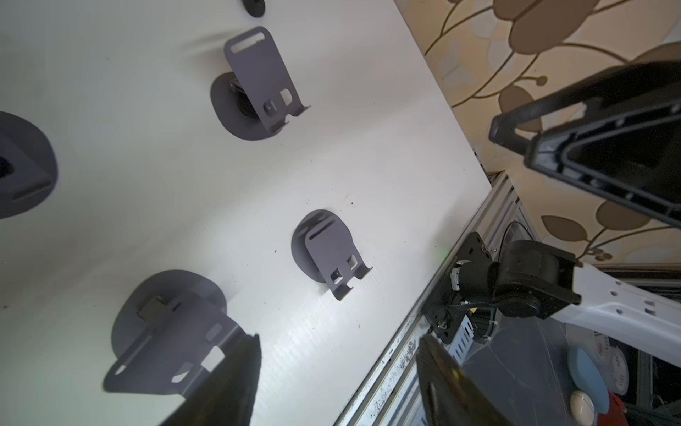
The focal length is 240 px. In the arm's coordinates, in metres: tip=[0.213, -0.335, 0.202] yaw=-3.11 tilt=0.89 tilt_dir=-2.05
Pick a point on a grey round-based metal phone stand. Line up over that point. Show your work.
Grey round-based metal phone stand: at (325, 253)
Where the gripper would land: (248, 308)
Error right in the image ≈ 0.078 m
Error up in the image ≈ 0.057 m
Image right, in the arm's axes = (cos(yaw), sin(yaw)) = (cos(-3.11), sin(-3.11)) = (-1.000, -0.032)
Image up, in the arm's axes = (-sin(yaw), cos(yaw)) = (0.032, -1.000)
Move = error right * image right + error up * image up = 0.078 * (-1.000, -0.032) + 0.057 * (0.032, -1.000) = (-0.076, -0.059) m
Target = tip + move = (0.213, -0.335) + (-0.076, -0.059) = (0.137, -0.394) m
Distance to move = sqrt((-0.076)^2 + (-0.059)^2) = 0.096 m
Lined up before moving (within 0.02 m)? 0.096 >= 0.02, so no
